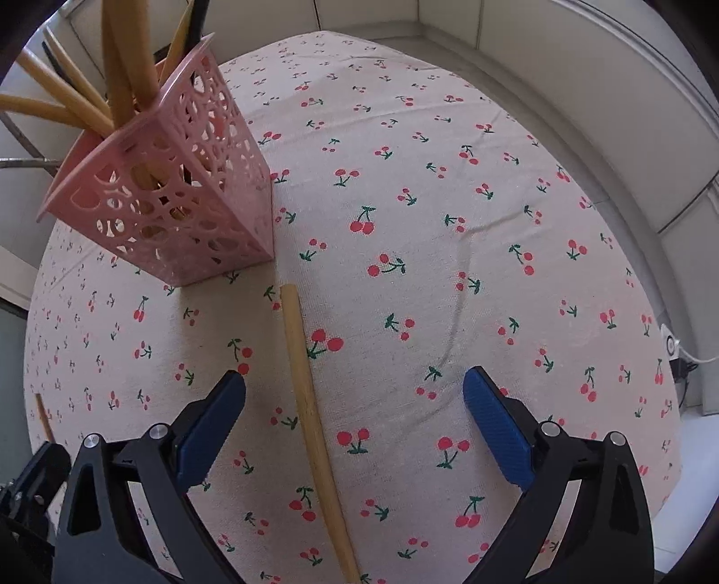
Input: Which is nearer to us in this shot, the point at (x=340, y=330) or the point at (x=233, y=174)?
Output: The point at (x=233, y=174)
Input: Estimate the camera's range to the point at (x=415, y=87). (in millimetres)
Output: 184 mm
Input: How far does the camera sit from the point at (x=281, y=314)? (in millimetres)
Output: 128 mm
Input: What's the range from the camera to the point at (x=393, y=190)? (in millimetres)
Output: 146 mm
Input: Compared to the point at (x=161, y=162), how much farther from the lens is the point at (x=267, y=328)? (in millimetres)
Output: 66 mm
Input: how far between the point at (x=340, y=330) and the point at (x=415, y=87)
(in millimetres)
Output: 212 mm
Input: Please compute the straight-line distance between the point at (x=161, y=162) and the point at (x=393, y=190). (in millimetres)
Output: 118 mm
